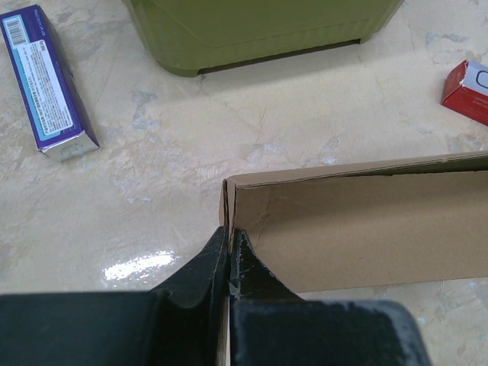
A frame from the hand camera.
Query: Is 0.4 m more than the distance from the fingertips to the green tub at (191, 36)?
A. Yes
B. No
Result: A
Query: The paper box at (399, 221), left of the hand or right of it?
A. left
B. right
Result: B
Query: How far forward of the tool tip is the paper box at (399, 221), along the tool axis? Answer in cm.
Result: 1.2 cm.
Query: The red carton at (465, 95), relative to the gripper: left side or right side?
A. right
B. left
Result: A
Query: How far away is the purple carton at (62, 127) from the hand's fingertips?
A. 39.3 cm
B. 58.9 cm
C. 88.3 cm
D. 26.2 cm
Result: D
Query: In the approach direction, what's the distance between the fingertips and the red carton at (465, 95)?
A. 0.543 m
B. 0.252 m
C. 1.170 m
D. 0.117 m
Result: B
